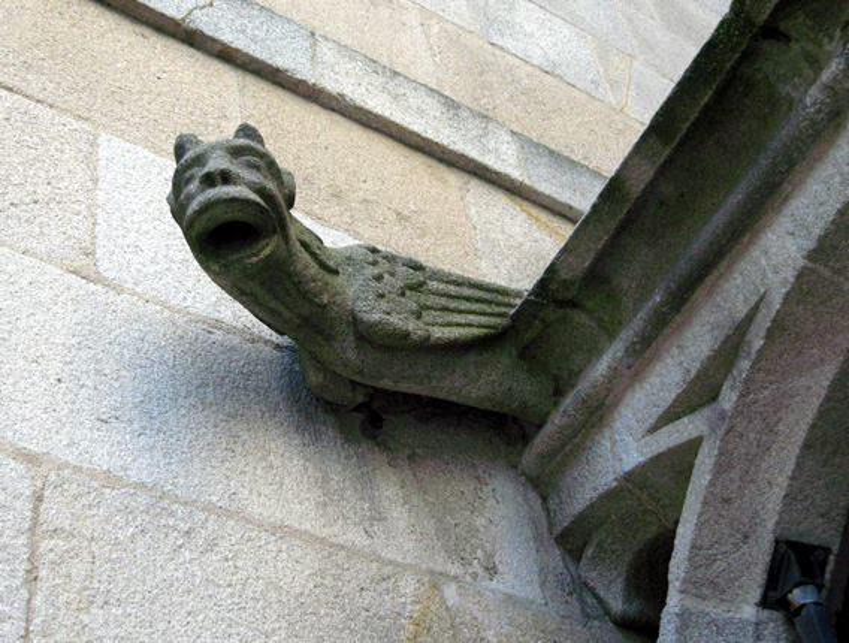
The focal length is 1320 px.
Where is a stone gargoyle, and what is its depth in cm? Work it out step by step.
Pixel: (353, 292)
Endpoints: (174, 184), (547, 411)
Span in pixels = √((547 − 174)² + (411 − 184)²) = 437 px
Physical span ≈ 90.0 cm
Distance from the camera = focal length × physical span / span in pixels = 1320 × 90.0 / 437 = 271.9 cm
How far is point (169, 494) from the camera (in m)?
2.535
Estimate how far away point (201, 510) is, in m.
2.546
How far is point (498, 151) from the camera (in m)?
3.924
